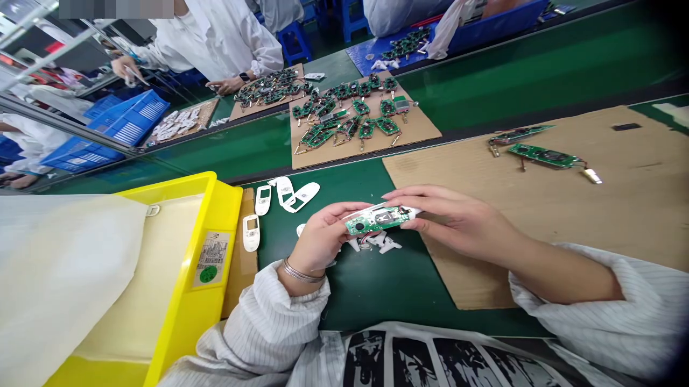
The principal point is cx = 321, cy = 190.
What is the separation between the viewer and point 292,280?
0.668 ft

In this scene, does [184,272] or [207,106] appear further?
[207,106]

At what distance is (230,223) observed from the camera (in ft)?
1.121

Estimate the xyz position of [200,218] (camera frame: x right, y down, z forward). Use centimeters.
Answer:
(-20.3, 6.2, 28.1)

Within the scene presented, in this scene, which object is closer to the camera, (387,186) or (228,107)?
(387,186)

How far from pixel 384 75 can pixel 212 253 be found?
695 mm

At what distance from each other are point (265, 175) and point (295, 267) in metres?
0.301

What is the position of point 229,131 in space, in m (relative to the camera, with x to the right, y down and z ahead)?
(-0.512, -0.441, 0.933)

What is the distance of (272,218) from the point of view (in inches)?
13.89

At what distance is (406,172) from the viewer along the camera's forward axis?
0.306 m

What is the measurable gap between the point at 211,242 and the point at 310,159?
0.292 meters

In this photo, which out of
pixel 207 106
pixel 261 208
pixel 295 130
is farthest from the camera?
pixel 207 106

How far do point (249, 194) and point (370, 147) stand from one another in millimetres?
308

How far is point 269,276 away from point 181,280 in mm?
134

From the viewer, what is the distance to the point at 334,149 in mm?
381

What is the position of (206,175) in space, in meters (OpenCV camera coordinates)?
(-0.228, -0.041, 0.333)

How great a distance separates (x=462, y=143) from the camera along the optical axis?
12.13 inches

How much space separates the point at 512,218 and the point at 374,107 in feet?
1.299

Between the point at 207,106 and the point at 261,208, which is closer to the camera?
the point at 261,208

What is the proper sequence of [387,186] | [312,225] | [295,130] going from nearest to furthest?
[312,225], [387,186], [295,130]

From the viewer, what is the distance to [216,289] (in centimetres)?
28.1

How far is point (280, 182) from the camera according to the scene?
15.10 inches

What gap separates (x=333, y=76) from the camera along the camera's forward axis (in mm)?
576
